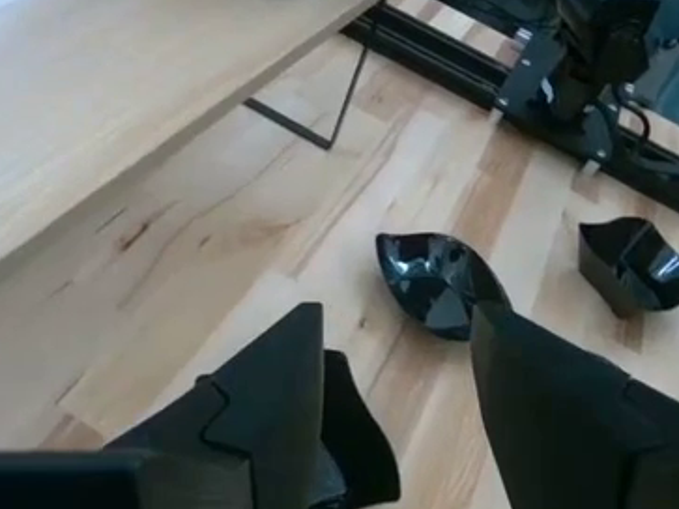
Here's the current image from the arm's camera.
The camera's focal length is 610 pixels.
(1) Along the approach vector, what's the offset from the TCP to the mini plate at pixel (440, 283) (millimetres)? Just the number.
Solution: 272
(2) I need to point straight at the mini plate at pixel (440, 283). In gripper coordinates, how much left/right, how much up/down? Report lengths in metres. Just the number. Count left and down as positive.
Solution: -0.052, 0.117
